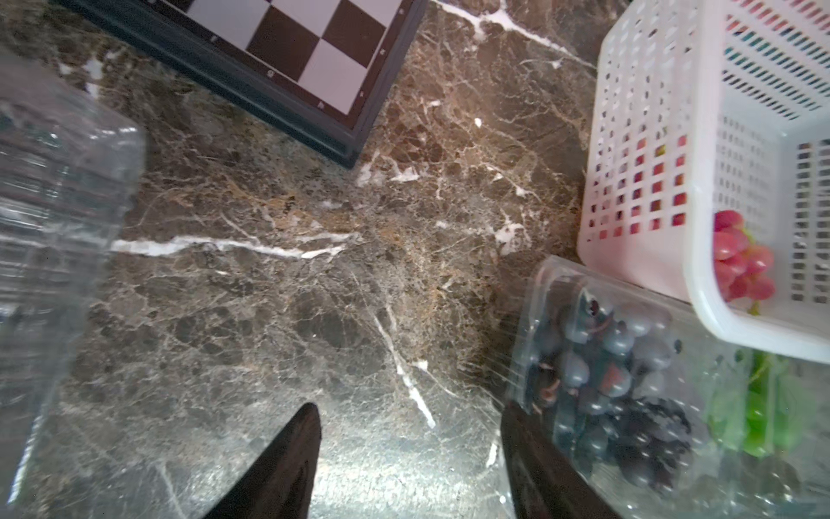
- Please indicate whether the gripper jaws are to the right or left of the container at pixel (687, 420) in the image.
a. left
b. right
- a. left
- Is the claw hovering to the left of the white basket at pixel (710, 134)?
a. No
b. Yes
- b. Yes
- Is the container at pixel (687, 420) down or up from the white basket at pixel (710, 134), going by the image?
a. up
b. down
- b. down
